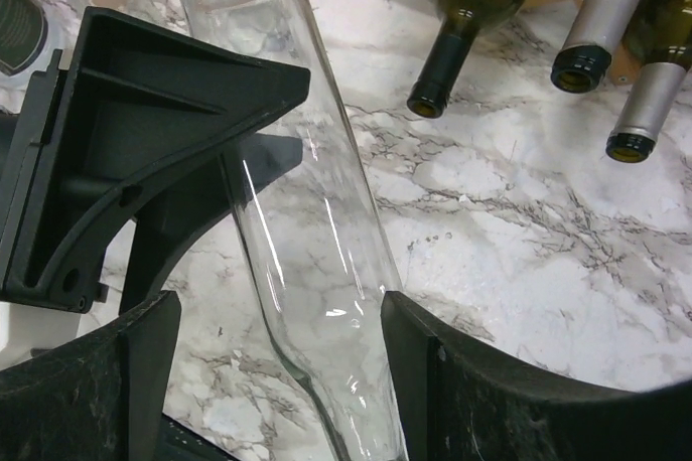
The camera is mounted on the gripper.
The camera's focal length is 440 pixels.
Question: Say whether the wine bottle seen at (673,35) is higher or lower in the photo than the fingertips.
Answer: higher

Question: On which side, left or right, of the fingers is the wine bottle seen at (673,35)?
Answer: right

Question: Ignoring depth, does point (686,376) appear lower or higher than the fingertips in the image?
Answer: lower

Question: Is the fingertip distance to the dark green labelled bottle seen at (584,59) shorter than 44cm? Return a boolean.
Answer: true

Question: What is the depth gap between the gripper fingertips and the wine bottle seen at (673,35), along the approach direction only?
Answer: 23.8cm

